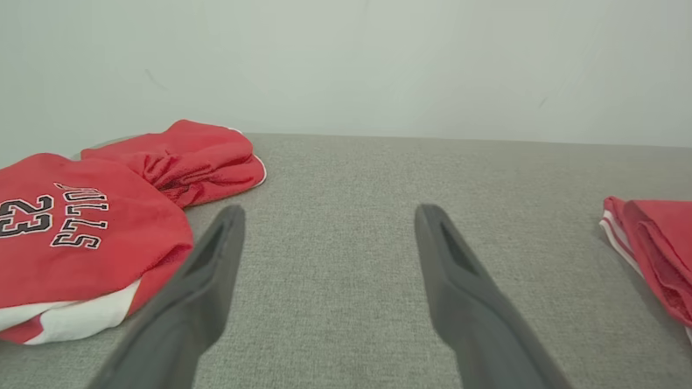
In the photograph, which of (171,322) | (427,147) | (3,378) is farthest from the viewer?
(427,147)

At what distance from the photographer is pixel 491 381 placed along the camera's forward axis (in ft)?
0.218

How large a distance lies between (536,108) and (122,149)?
1.822 feet

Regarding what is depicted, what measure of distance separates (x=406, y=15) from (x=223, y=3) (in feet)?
0.820

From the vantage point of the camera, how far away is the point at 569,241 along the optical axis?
0.293 metres

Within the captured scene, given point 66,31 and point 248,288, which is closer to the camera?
point 248,288

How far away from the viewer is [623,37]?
578mm

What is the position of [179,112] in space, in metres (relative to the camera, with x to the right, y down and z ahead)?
(-0.256, -0.128, 0.639)

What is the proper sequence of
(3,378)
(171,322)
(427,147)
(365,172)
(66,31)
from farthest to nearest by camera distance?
(66,31) → (427,147) → (365,172) → (3,378) → (171,322)

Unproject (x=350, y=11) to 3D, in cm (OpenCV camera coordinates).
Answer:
(0.7, -24.8, 57.1)

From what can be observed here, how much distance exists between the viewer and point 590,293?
25.2 cm

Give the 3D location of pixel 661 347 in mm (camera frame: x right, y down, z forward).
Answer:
(169, 82, 222)

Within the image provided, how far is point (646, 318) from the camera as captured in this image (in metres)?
0.237

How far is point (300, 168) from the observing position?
0.385 m

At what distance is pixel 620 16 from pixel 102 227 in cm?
65.9

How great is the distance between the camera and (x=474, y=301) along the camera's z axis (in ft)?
0.253

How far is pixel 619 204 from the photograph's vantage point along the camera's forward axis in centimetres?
29.9

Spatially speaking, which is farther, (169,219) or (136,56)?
(136,56)

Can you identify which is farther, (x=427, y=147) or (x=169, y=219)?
(x=427, y=147)

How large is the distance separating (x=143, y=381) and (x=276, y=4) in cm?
58.7

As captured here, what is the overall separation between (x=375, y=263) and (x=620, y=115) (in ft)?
1.803

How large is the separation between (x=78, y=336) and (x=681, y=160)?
54.4 centimetres

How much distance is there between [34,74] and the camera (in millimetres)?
617
